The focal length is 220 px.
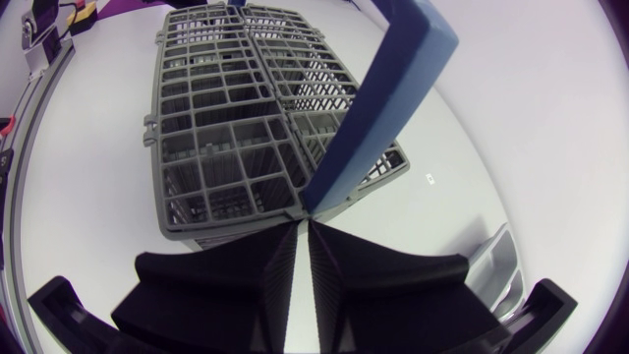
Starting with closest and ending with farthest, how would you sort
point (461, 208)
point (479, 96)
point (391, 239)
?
point (391, 239)
point (461, 208)
point (479, 96)

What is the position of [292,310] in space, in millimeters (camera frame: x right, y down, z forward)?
(-12, 132, 174)

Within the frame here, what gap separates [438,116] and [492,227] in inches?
10.94

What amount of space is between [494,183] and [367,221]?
43.9 centimetres

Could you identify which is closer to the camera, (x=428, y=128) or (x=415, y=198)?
(x=415, y=198)

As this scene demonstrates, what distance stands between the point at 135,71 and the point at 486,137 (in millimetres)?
740

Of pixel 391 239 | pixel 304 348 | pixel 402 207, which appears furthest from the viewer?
pixel 402 207

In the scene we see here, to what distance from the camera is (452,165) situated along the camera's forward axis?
365mm

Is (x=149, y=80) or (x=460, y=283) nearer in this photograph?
(x=460, y=283)

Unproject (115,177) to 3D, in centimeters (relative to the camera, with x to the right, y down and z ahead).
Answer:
(-20.4, 1.3, 17.5)

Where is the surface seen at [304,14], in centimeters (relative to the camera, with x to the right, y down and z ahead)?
(-0.4, -40.9, 50.4)

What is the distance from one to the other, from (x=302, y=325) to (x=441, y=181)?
0.310m

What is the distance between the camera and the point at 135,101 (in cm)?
22.5

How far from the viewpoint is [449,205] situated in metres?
0.308

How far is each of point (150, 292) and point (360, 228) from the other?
22.9 cm

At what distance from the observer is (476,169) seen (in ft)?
1.299

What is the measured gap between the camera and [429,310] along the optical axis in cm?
3.3

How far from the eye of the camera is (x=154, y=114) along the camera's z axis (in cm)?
10.8

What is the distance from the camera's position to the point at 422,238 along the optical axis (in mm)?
258

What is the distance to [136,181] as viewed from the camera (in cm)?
18.3

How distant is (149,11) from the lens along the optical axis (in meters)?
0.344

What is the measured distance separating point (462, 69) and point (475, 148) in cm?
21.1

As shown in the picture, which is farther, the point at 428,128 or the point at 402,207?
the point at 428,128
